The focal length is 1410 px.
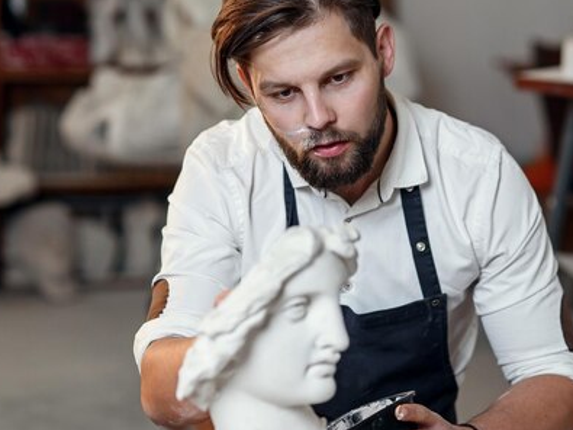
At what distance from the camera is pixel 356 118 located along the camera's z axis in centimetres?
218

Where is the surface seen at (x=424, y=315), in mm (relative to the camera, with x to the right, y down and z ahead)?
(233, 171, 2389)

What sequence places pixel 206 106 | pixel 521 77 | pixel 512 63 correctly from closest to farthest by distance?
1. pixel 521 77
2. pixel 206 106
3. pixel 512 63

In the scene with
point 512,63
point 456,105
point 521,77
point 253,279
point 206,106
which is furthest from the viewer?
point 456,105

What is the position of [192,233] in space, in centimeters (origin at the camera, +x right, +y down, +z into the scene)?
(-16, 3, 236)

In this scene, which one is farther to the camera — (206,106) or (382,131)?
(206,106)

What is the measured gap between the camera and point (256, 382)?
1.71m

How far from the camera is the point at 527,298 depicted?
7.65ft

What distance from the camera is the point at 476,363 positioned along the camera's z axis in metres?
5.38

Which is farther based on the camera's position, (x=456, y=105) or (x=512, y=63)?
(x=456, y=105)

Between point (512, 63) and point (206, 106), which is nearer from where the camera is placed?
point (206, 106)

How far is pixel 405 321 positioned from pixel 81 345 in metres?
3.51

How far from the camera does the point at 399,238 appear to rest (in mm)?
2393

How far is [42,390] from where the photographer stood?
517 cm

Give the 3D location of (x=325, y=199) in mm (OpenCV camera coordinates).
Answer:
(67, -26, 2400)

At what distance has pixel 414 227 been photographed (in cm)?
238

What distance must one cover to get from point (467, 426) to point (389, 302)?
0.36 metres

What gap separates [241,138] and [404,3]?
501 cm

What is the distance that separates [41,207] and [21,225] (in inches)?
5.4

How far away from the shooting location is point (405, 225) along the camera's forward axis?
239 cm

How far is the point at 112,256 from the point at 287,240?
515 centimetres

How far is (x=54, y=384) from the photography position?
5241 millimetres

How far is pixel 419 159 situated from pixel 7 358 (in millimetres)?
3503
